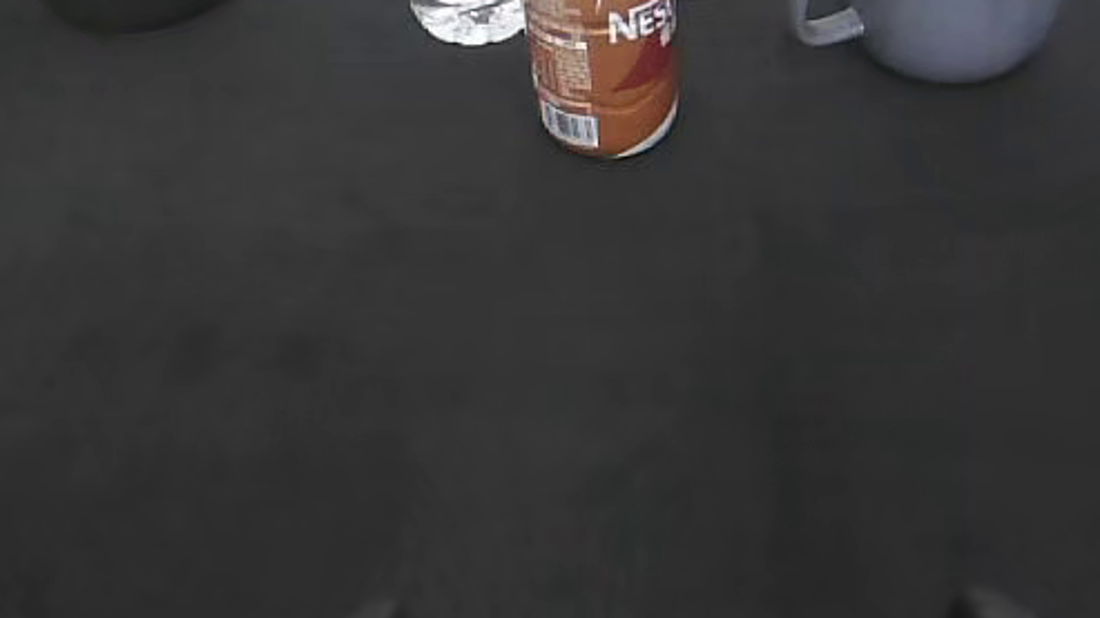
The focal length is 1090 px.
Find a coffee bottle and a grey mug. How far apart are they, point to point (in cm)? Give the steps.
Coffee bottle: pixel (603, 52), depth ~ 33.8 cm
Grey mug: pixel (940, 7), depth ~ 37.5 cm
Offset across the image ~ 11.5 cm
Depth offset = 37.5 - 33.8 = 3.7 cm
Distance = sqrt(offset across the image**2 + depth offset**2) = sqrt(11.5**2 + 3.7**2) = 12.1 cm
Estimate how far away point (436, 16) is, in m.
0.42
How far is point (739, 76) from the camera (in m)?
0.40
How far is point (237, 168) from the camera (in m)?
0.38
